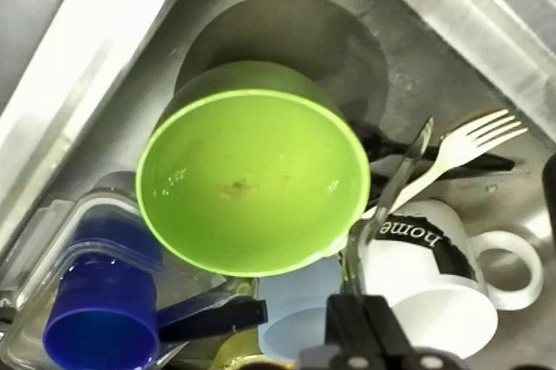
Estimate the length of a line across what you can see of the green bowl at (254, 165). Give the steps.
Actual span ~ 14.2 cm
Opposite edges: (206, 269), (308, 78)
Span in the image = sqrt((308 - 206)**2 + (269 - 78)**2) = 217 px
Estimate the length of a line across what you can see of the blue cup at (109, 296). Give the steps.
Actual span ~ 6.9 cm
Opposite edges: (57, 296), (156, 297)
Span in the image = sqrt((156 - 57)**2 + (297 - 296)**2) = 99 px
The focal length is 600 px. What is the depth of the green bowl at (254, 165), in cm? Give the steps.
Distance from the camera = focal length * actual span / span in the image = 600 * 14.2 / 217 = 39.3 cm
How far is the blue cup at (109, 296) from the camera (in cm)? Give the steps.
Distance from the camera = focal length * actual span / span in the image = 600 * 6.9 / 99 = 41.8 cm
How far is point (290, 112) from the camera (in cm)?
37.9
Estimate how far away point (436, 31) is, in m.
0.264
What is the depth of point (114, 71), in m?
0.274
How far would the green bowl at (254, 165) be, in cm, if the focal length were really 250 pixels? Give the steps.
Distance from the camera = focal length * actual span / span in the image = 250 * 14.2 / 217 = 16.4 cm
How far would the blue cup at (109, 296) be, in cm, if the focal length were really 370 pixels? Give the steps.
Distance from the camera = focal length * actual span / span in the image = 370 * 6.9 / 99 = 25.8 cm
